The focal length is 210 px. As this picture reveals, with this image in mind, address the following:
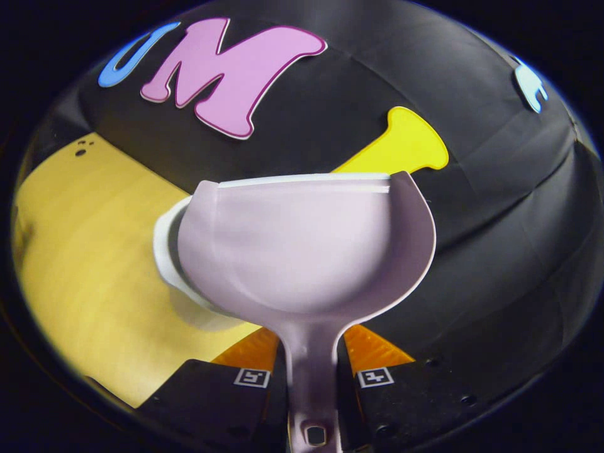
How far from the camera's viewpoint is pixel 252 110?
0.322m

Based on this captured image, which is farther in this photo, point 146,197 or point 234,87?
point 146,197

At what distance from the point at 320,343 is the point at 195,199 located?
15.3cm

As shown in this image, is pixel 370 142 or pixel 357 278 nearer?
pixel 357 278

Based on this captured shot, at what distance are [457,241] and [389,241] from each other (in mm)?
500

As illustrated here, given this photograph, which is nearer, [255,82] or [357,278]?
[357,278]

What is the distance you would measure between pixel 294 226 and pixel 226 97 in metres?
0.350

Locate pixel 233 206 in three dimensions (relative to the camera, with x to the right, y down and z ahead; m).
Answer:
(-0.061, -0.020, 0.169)

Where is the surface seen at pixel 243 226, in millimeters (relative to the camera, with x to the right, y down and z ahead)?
(-49, 0, 162)

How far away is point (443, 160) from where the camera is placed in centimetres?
35.7

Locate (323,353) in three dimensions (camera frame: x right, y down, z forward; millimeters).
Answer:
(10, 71, 81)

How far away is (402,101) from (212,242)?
1.358ft

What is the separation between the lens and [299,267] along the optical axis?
0.479 ft

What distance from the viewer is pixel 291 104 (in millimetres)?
312

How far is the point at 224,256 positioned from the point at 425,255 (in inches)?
5.79

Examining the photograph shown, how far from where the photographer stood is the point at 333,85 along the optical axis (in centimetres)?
27.5

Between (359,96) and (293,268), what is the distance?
0.357 metres

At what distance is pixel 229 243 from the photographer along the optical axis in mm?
157

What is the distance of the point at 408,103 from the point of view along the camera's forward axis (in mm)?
281

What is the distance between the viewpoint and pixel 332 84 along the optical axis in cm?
27.3

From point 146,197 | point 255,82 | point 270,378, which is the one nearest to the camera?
point 270,378

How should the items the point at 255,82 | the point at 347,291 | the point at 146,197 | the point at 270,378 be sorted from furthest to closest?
the point at 146,197
the point at 255,82
the point at 347,291
the point at 270,378

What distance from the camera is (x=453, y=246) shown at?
18.33 inches
